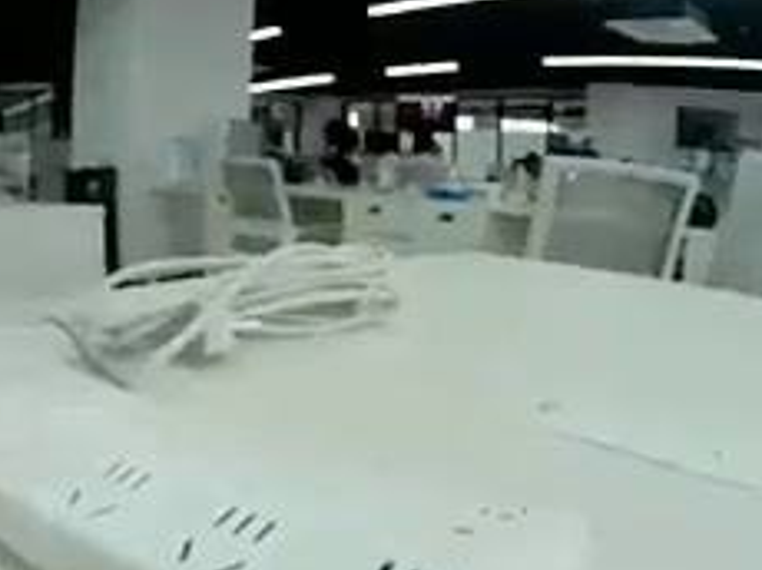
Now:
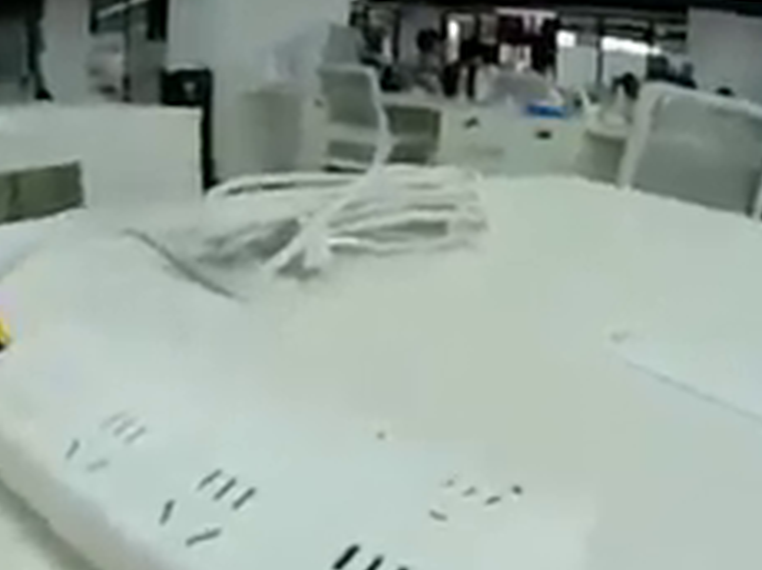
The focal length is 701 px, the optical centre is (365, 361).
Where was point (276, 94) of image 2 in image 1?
[179, 191]
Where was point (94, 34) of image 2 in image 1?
[0, 134]
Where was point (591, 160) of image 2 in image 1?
[497, 239]
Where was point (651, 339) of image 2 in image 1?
[581, 405]
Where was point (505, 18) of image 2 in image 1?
[403, 105]
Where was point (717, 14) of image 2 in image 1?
[615, 87]
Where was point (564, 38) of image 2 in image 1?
[464, 122]
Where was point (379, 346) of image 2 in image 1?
[289, 433]
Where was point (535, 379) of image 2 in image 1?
[461, 457]
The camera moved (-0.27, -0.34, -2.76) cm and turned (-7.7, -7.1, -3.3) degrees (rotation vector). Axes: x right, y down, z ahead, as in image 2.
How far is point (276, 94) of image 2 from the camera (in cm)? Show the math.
Same point in image 1: (179, 191)
Lens distortion: too large to triangulate
Estimated depth ≈ 416.3 cm
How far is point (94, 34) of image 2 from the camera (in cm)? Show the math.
Same point in image 1: (0, 134)
Lens distortion: too large to triangulate
Estimated depth ≈ 474.7 cm
